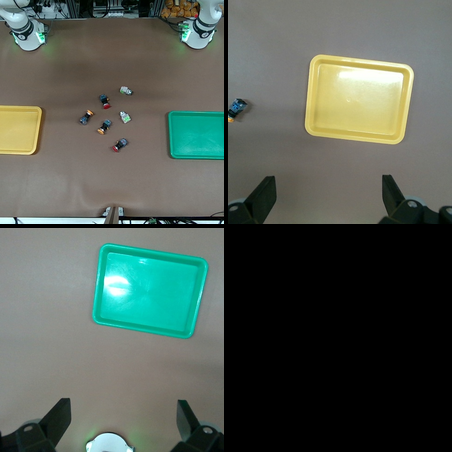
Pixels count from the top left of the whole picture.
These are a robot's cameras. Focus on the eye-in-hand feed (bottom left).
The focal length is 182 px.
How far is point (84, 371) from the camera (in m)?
0.67
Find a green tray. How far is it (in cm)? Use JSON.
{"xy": [150, 291], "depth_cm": 59.3}
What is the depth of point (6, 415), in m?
0.72
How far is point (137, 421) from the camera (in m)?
0.70
